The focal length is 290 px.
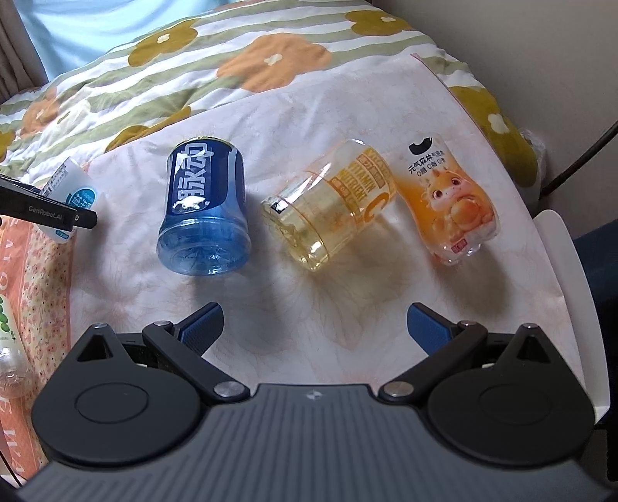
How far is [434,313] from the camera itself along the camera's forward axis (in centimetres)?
11.5

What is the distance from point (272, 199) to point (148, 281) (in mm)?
129

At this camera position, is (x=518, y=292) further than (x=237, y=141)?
No

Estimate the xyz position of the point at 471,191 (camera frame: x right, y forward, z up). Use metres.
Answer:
(0.103, 0.166, 0.031)

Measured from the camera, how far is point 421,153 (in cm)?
18.3

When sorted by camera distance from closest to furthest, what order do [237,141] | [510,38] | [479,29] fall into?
[237,141]
[510,38]
[479,29]

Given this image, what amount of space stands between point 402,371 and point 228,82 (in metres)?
0.661

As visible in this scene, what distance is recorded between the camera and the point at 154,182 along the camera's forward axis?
248mm

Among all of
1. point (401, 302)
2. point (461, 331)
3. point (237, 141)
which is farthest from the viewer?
point (237, 141)

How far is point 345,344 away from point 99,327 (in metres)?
0.152

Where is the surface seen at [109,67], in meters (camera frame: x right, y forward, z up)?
(-0.687, 0.658, 0.581)

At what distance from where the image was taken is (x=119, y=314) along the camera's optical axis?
0.196 m

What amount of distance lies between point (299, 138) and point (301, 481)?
10.40 inches

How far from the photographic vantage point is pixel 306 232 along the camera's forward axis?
0.166m

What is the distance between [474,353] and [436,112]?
273 mm

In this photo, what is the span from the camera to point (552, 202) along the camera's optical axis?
1.925ft

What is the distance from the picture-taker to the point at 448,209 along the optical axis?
0.550 ft

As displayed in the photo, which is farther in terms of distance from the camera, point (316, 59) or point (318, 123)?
point (316, 59)

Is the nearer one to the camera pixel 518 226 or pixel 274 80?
pixel 518 226

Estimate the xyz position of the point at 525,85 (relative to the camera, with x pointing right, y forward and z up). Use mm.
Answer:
(562, 521, 406)

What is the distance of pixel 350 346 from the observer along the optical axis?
0.607 feet

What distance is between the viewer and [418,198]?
0.608 ft

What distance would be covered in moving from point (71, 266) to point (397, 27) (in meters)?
0.918
